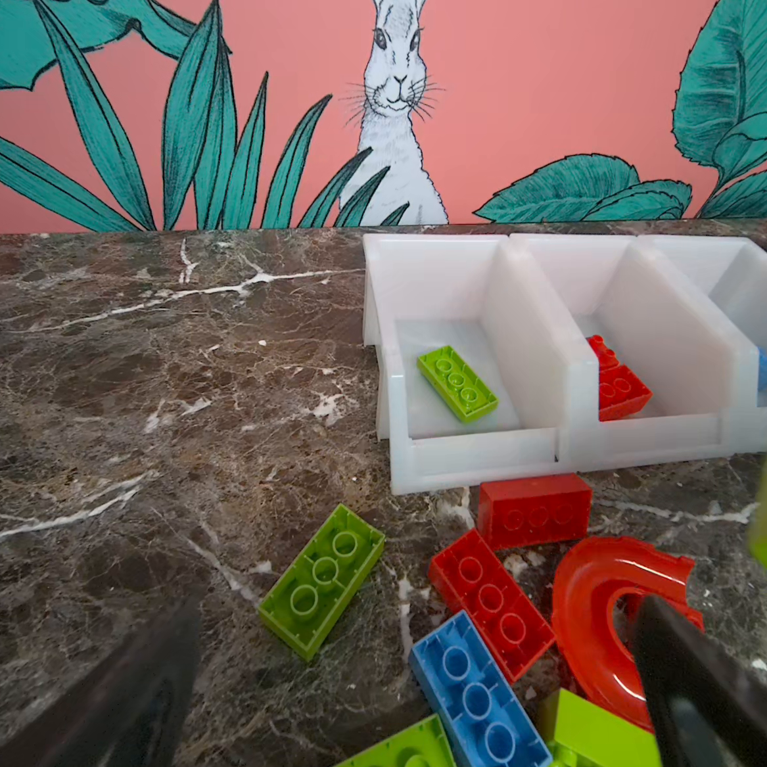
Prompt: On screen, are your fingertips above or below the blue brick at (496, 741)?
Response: Above.

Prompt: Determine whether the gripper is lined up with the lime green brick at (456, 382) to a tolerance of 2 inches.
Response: no

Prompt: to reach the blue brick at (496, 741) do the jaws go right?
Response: yes

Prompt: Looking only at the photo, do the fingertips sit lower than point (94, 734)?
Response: No.

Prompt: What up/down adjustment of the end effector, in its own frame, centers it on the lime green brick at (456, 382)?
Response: Down by 7.6 centimetres.

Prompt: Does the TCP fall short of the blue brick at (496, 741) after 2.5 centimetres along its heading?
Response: yes

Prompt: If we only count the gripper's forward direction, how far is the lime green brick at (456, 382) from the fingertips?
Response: Approx. 23.9 centimetres.

